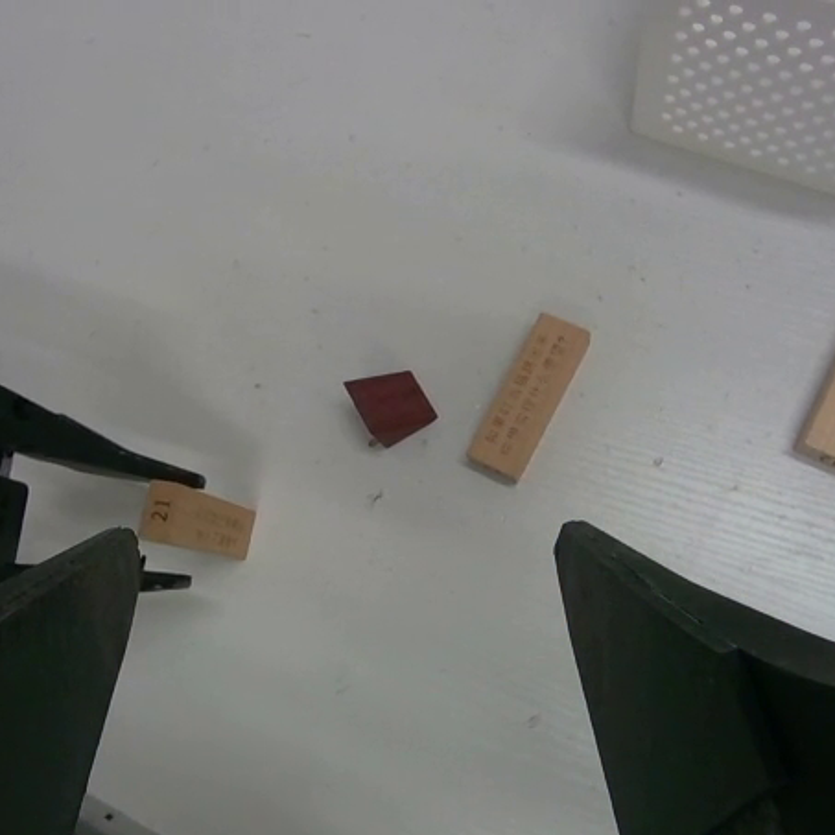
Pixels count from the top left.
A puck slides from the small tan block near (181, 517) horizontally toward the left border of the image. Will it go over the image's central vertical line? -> no
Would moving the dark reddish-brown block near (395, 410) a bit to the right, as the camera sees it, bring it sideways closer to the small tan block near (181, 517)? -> no
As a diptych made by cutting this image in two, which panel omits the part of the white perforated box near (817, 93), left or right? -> left
